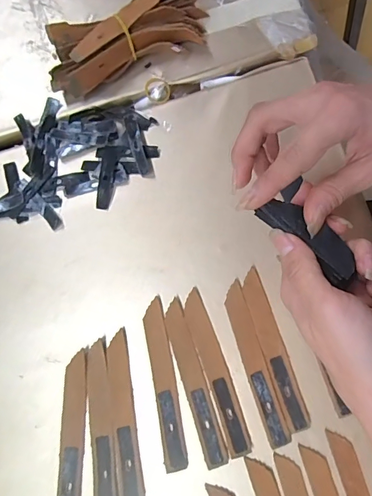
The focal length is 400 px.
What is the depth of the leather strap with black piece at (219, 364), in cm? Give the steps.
Endpoints: (190, 293), (243, 455)
Physical span ~ 13.3 cm
Span in pixels = sqrt((243 - 190)**2 + (455 - 293)**2) = 170 px
Depth = focal length * physical span / span in pixels = 400 * 13.3 / 170 = 31.3 cm
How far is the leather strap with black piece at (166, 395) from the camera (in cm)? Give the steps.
Endpoints: (151, 301), (177, 471)
Physical span ~ 13.1 cm
Span in pixels = sqrt((177 - 151)**2 + (471 - 301)**2) = 172 px
Depth = focal length * physical span / span in pixels = 400 * 13.1 / 172 = 30.5 cm
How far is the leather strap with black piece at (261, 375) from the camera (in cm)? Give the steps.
Endpoints: (229, 287), (282, 447)
Physical span ~ 13.0 cm
Span in pixels = sqrt((282 - 229)**2 + (447 - 287)**2) = 169 px
Depth = focal length * physical span / span in pixels = 400 * 13.0 / 169 = 30.8 cm
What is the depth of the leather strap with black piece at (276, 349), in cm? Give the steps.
Endpoints: (246, 274), (303, 431)
Physical span ~ 13.0 cm
Span in pixels = sqrt((303 - 246)**2 + (431 - 274)**2) = 167 px
Depth = focal length * physical span / span in pixels = 400 * 13.0 / 167 = 31.1 cm
